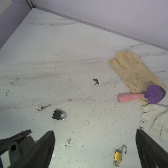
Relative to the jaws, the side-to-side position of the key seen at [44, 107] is 0.205 m left.
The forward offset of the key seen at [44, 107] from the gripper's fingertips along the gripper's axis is 0.248 m.
